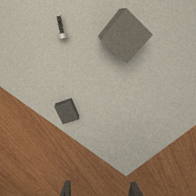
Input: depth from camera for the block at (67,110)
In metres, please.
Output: 0.305 metres
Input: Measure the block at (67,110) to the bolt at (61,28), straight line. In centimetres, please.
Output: 12.5 centimetres
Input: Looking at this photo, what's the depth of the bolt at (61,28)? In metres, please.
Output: 0.259 metres
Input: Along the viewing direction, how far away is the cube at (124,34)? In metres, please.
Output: 0.235 metres
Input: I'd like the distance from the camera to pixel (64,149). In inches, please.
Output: 14.1 inches
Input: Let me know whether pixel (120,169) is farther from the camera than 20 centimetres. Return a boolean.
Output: True
